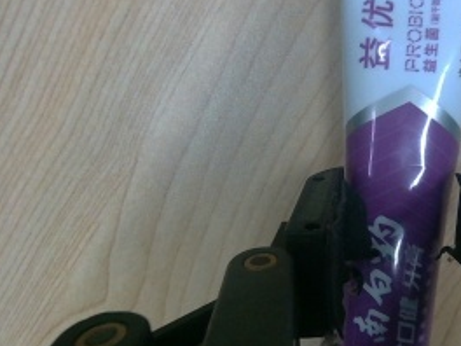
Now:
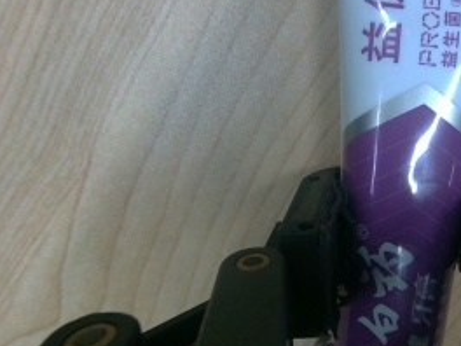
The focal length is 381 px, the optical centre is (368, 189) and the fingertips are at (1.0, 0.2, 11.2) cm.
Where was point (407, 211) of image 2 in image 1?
[398, 189]
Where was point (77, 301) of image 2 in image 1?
[122, 282]
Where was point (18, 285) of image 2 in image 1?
[74, 268]
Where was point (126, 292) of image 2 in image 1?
[163, 273]
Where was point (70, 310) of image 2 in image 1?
[115, 290]
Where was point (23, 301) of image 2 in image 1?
[77, 282]
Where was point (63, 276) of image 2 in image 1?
[111, 260]
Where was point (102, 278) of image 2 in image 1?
[143, 261]
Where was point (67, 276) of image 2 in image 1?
[114, 260]
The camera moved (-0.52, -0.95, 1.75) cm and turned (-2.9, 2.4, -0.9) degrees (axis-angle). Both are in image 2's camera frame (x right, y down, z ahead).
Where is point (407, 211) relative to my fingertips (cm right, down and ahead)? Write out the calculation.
In image 1: (398, 189)
Lens distortion: small
Without the rotation = (398, 189) rotated by (2.9, -2.4, 0.9) degrees = (382, 170)
Parallax in y = 170 - 211 = -41 px
Pixels from centre = 170 - 189 = -19 px
Depth = (focal length * move down - pixels from centre * move ahead) / parallax = (381 * (-0.95) - (-19) * 1.75) / (-41) = (-361.95 - (-33.25)) / (-41) = -328.7 / (-41) = 8.0 cm
Right of the camera = (x - centre x) * depth / focal length = (407 - 368) * 8.0 / 381 = 0.8 cm
Down from the camera = (y - centre y) * depth / focal length = (211 - 189) * 8.0 / 381 = 0.5 cm
Offset = (right, down, depth) - fingertips = (0.8, 0.5, 8.0) - (1.0, 0.2, 11.2) = (-0.2, 0.3, -3.2) cm
Would the fingertips close on that exact spot? maybe
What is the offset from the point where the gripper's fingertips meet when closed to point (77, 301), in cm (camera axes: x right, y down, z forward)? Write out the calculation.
In image 1: (122, 282)
Lens distortion: small
Without the rotation = (122, 282) rotated by (2.9, -2.4, 0.9) degrees = (100, 260)
Parallax in y = 260 - 301 = -41 px
Pixels from centre = 260 - 189 = 71 px
Depth = (focal length * move down - pixels from centre * move ahead) / parallax = (381 * (-0.95) - 71 * 1.75) / (-41) = (-361.95 - 124.25) / (-41) = -486.2 / (-41) = 11.9 cm
Right of the camera ≈ -9.2 cm
Down from the camera ≈ 3.6 cm
Offset = (right, down, depth) - fingertips = (-9.2, 3.6, 11.9) - (1.0, 0.2, 11.2) = (-10.2, 3.4, 0.7) cm
Would the fingertips close on that exact spot? no
